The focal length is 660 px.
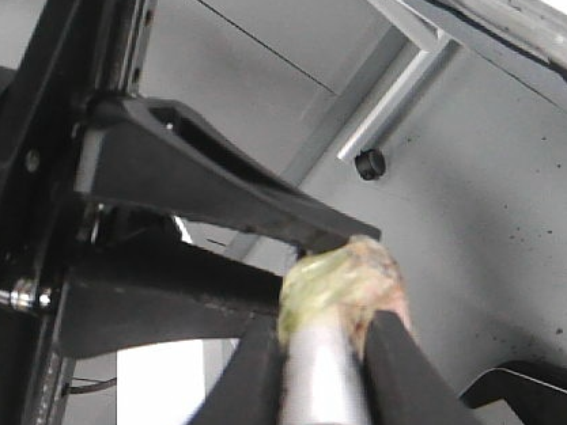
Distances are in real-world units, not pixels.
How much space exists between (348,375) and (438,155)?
1.24 m

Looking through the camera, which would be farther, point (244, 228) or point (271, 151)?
point (271, 151)

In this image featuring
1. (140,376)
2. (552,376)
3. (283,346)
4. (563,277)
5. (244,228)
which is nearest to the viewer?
(283,346)

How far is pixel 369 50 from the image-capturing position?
50.33 inches

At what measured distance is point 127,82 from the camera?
6.96 inches

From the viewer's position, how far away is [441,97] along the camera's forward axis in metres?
1.32

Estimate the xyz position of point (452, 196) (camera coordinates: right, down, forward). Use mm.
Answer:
(320, -31, 1247)

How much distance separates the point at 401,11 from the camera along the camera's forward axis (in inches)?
46.05

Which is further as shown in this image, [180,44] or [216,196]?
[180,44]

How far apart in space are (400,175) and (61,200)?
120.6 cm

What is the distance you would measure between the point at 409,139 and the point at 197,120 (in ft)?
3.90

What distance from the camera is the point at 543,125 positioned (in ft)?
3.81

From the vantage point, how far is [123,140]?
16.0cm

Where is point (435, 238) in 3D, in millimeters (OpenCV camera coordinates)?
(287, 49, 1245)

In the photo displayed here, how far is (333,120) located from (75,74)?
48.24 inches

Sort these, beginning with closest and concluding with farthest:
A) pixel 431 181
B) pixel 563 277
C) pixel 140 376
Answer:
pixel 140 376, pixel 563 277, pixel 431 181

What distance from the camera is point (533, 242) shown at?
111.4 centimetres

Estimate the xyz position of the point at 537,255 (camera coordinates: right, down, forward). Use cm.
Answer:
(42.6, 7.3, 110.2)

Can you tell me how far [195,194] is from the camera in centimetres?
16.0

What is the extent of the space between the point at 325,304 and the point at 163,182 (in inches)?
2.37

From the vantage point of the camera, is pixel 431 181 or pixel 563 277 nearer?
pixel 563 277

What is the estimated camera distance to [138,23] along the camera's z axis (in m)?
0.17

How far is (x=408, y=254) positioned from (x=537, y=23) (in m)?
1.03
